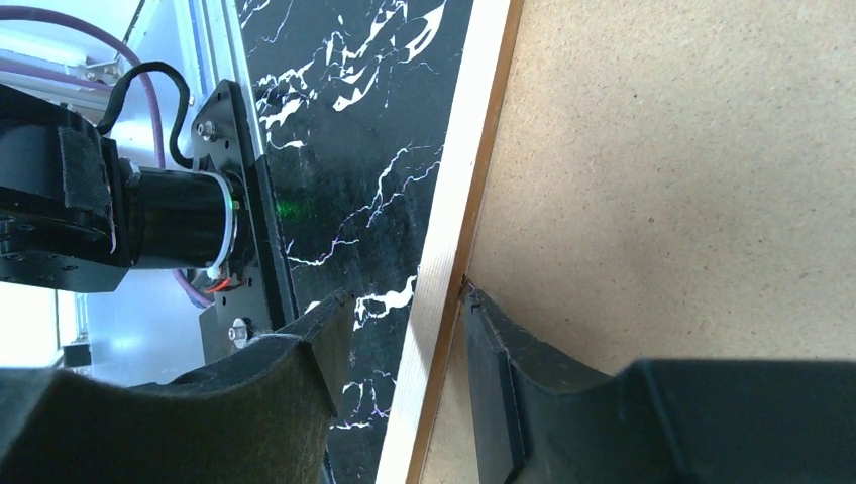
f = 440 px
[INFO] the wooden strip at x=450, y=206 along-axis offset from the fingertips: 33 millimeters
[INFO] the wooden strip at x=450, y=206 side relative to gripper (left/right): Right
